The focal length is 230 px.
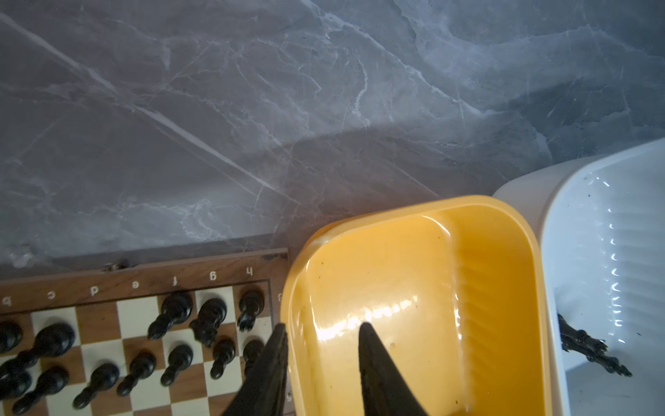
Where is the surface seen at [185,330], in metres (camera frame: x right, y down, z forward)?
(-0.100, 0.085, 0.167)

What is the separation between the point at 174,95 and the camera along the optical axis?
16.9 cm

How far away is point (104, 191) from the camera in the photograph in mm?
167

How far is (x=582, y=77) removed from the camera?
216 millimetres

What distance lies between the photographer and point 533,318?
152 mm

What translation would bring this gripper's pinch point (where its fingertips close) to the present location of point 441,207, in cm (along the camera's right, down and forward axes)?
(6.7, -4.9, 3.8)

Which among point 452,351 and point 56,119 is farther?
point 452,351

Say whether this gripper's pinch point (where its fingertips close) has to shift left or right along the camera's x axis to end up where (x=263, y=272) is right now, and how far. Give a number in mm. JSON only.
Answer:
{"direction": "left", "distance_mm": 44}

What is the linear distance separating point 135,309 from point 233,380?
0.278 ft

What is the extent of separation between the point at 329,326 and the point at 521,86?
25.9 centimetres

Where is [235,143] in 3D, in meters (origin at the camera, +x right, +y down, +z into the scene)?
(-0.068, -0.043, 0.177)

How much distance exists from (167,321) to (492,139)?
282 mm

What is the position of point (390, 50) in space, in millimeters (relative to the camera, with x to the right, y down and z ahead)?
(53, -117, 189)

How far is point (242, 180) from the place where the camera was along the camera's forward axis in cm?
18.0

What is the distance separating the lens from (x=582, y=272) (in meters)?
0.23

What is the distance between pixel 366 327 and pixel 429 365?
17.4cm

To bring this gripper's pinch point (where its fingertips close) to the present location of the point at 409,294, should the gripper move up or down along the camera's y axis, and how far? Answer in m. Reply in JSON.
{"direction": "down", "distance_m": 0.023}

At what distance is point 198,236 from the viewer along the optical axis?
0.584ft

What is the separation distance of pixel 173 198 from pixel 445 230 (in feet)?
0.73

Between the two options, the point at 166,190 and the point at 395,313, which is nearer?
the point at 166,190

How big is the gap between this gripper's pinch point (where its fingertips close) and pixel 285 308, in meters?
0.04

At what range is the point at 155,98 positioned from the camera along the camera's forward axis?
0.17 m

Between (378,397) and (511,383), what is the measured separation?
18.4cm

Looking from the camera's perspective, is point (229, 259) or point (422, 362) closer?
point (229, 259)

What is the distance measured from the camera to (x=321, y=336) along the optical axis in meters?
0.20
